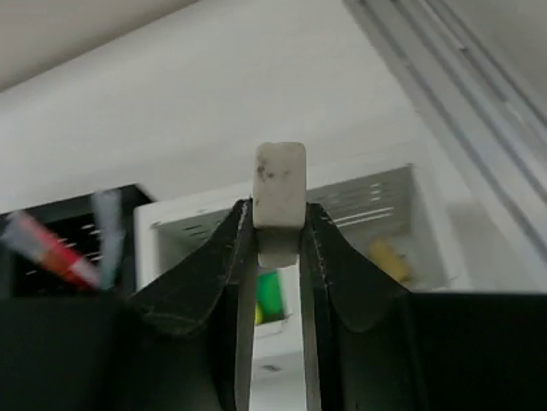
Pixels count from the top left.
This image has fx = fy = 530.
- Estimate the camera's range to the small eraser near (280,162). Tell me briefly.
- I'd estimate 5.1 inches.
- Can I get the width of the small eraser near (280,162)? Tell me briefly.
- Roughly 0.5 inches.
